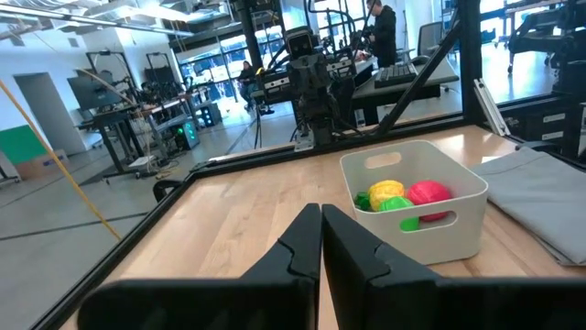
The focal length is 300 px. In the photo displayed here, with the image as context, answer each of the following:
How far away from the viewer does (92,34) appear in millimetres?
4677

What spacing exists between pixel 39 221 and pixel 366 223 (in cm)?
438.3

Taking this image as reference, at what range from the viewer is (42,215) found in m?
3.58

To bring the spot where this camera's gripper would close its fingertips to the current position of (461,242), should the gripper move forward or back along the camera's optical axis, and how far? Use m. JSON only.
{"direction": "forward", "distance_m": 0.211}

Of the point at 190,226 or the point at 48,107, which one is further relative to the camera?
the point at 48,107

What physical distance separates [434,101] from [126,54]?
5.17 meters

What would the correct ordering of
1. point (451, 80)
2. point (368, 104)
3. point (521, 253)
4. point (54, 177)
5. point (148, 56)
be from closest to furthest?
point (521, 253) → point (451, 80) → point (368, 104) → point (148, 56) → point (54, 177)

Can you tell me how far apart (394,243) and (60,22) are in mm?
6009

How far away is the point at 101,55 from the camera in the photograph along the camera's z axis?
438.0 centimetres

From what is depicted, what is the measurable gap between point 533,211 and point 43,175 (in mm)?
6997

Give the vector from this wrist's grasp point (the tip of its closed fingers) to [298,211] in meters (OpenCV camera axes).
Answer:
(-0.006, 0.055, 0.399)

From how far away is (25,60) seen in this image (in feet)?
14.76

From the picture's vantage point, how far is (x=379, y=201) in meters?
0.42

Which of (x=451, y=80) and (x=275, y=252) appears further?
(x=451, y=80)

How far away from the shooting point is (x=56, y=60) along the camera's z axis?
4.67 metres

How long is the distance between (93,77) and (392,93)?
4.14 metres

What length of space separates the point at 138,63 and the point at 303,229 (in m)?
5.66

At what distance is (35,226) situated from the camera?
3.26 m

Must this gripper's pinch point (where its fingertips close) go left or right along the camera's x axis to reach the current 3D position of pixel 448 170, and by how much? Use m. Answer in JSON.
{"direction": "right", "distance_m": 0.195}

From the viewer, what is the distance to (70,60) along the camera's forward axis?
4.75 metres

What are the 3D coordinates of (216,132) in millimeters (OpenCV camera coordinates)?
(-1327, -594, 4991)

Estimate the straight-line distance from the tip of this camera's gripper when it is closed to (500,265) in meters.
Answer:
0.29

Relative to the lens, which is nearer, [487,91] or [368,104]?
[487,91]

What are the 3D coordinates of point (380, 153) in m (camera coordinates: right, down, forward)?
(0.137, -0.023, 0.478)

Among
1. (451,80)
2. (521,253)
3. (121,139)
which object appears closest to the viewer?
(521,253)

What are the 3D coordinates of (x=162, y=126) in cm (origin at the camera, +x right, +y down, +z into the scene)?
(-191.9, -60.2, 426.9)

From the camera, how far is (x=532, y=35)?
0.70 meters
